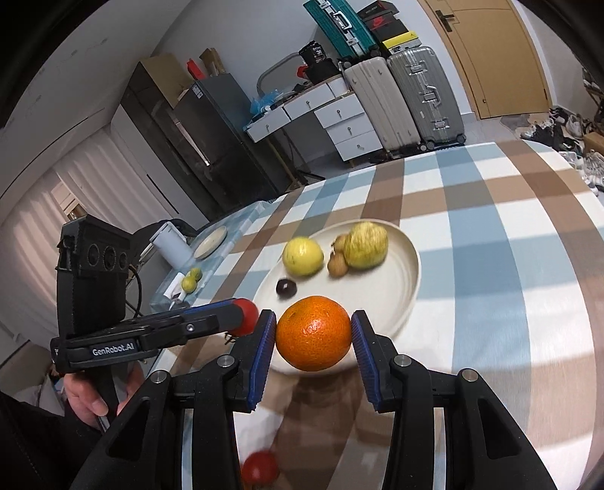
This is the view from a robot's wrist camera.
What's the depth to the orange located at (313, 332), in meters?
0.107 m
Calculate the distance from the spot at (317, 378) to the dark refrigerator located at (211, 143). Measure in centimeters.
240.7 cm
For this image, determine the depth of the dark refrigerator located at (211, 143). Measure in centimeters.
195.3 cm
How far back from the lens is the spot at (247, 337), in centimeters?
9.7 cm
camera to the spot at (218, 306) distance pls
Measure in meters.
0.161 m
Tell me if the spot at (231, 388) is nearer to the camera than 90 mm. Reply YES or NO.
YES
